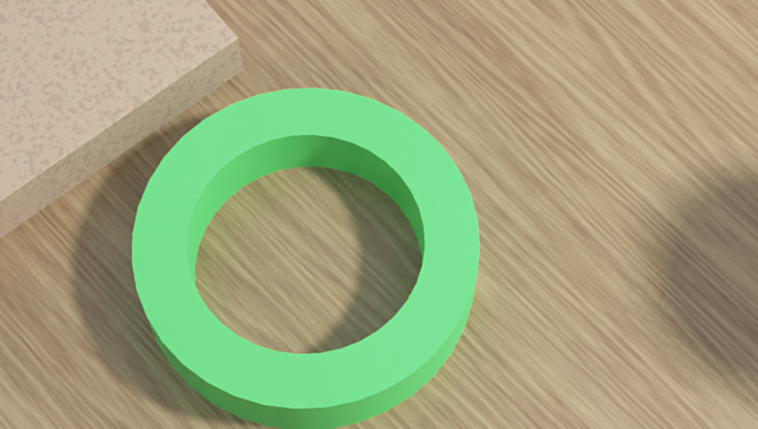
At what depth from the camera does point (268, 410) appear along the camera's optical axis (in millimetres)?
473

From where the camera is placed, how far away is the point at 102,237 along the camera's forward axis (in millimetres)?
516

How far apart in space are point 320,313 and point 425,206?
0.050 meters

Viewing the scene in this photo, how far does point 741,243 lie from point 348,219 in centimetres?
13.2

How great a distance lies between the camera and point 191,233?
0.498 metres

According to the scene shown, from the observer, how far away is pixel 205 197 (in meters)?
0.502

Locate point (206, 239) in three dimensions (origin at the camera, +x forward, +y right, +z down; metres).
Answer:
(0.516, -0.058, 0.009)

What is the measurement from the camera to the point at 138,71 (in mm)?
515

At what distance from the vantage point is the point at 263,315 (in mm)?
505

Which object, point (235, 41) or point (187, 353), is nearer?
point (187, 353)

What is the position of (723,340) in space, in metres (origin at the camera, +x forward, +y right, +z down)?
(0.502, 0.113, 0.041)

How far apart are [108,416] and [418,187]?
0.124 m

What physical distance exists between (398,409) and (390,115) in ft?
0.317

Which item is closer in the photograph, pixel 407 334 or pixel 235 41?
pixel 407 334

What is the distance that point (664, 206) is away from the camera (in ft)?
1.711

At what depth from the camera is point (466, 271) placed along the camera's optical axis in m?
0.486

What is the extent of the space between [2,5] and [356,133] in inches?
5.15

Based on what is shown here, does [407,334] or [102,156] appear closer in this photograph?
[407,334]

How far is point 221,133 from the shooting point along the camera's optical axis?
19.89 inches

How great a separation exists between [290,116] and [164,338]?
0.086m

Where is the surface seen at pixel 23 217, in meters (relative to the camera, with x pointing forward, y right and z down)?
(0.515, -0.119, 0.001)
